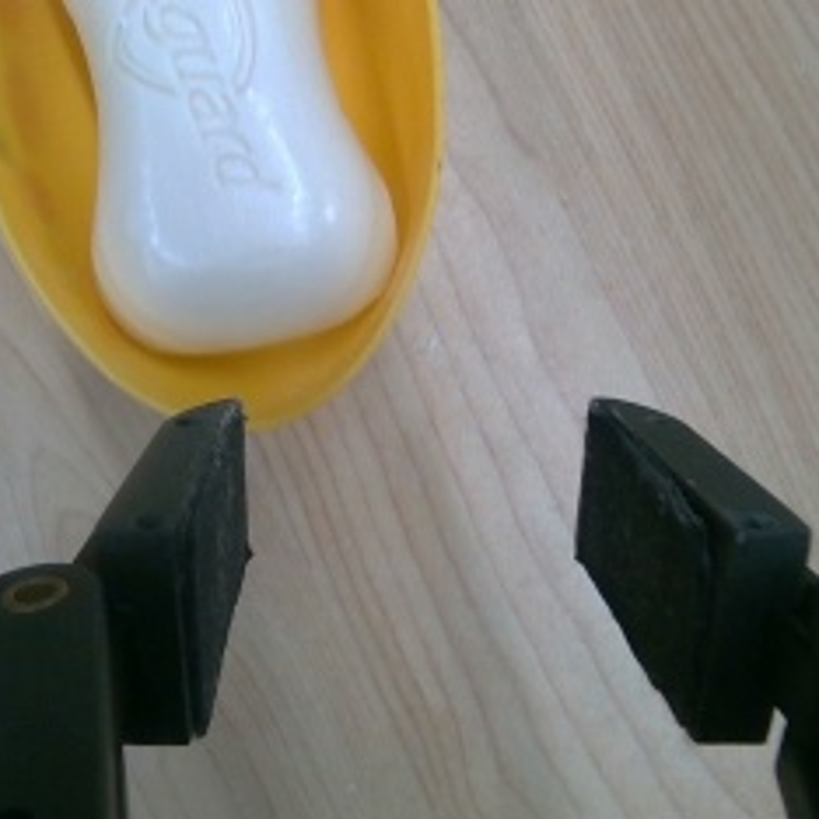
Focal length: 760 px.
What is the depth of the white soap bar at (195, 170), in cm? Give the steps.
Physical size ≈ 4.2 cm
Edge pixels: (101, 181), (362, 153)
Size in the image = √((362 - 101)² + (181 - 153)²) = 262 px
Distance = focal length · physical size / size in the image = 760 · 4.2 / 262 = 12.2 cm
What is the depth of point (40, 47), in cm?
13.2
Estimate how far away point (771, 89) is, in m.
0.175
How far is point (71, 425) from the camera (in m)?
0.174
